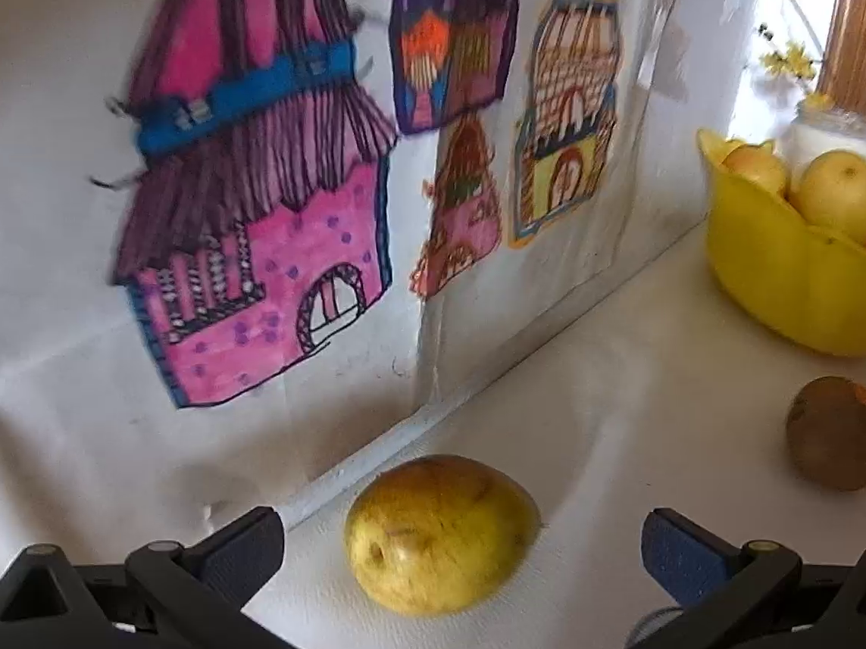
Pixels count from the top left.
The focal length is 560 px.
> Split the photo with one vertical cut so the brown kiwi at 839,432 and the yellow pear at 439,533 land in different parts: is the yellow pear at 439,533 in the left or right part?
left
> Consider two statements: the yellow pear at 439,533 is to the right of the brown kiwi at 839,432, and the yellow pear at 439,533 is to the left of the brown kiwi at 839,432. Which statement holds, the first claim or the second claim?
the second claim
